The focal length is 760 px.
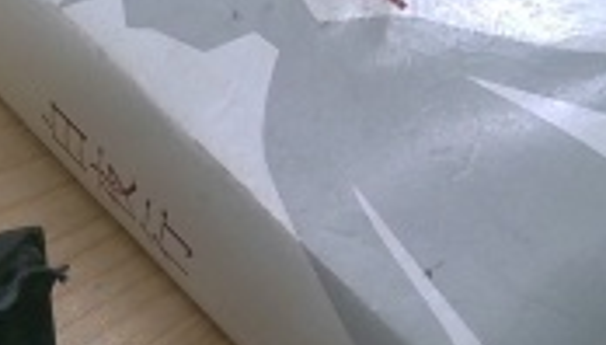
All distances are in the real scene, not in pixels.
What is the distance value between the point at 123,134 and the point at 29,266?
0.042 m

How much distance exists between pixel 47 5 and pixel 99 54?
13 millimetres

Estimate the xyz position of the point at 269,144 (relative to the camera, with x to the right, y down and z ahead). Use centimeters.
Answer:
(-0.5, -0.4, 11.5)

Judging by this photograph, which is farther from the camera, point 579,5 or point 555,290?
point 579,5

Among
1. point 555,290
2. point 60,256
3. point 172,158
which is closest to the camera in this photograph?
point 555,290

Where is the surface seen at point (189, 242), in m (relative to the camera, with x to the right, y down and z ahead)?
(-0.019, 0.011, 0.123)

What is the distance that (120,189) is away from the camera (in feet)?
0.430

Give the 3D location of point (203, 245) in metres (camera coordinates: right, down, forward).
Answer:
(-0.016, 0.012, 0.121)

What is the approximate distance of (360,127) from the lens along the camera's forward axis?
11.9 centimetres

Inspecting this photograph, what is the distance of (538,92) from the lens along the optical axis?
0.116 m

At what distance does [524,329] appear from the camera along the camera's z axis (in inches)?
3.65

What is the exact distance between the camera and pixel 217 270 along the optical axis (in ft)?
0.399

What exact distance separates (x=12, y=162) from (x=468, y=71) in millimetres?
89

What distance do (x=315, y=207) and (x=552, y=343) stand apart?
0.122 ft

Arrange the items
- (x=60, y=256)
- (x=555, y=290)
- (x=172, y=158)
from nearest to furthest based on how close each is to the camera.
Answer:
(x=555, y=290) < (x=172, y=158) < (x=60, y=256)

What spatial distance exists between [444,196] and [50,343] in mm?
55

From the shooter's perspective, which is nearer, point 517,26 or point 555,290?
point 555,290

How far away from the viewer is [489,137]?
4.34 inches

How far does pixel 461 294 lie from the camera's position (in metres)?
0.094

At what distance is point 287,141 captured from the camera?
0.116 meters

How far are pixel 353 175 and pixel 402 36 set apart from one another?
31 mm

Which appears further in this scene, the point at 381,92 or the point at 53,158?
the point at 53,158

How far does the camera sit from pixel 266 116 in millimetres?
118
